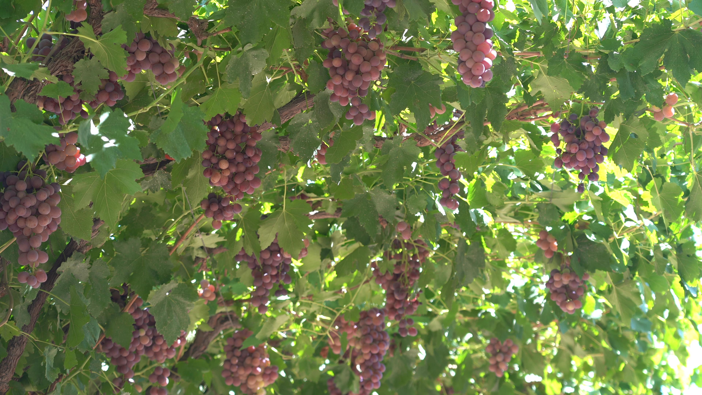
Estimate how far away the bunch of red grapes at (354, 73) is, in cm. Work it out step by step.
Edges: (350, 23), (360, 124)
True size ≈ 33.8 cm
Size in pixels = √((360 - 350)² + (124 - 23)²) = 101 px
Focal length ≈ 530 px
Depth = focal length · true size / size in pixels = 530 · 33.8 / 101 = 177.4 cm
